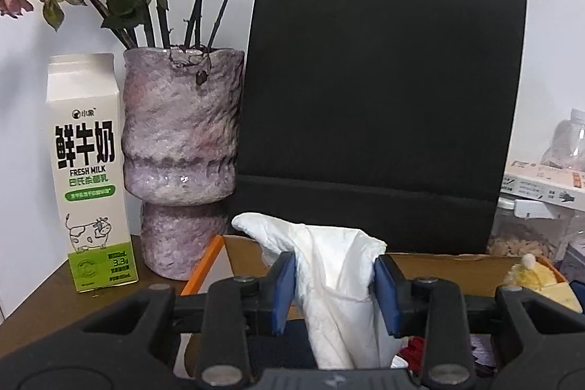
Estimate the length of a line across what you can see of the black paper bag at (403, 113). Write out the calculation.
Real size ≈ 24.8 cm
Edges: (243, 91), (511, 129)
Size in the image = √((511 − 243)² + (129 − 91)²) = 271 px
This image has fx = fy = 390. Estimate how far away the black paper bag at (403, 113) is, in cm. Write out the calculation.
Distance from the camera = focal length × real size / size in the image = 390 × 24.8 / 271 = 35.7 cm
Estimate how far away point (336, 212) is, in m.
0.36
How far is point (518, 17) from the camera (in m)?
0.30
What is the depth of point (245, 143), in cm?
34.7
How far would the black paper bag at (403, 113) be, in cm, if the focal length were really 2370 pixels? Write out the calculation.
Distance from the camera = focal length × real size / size in the image = 2370 × 24.8 / 271 = 216.9 cm
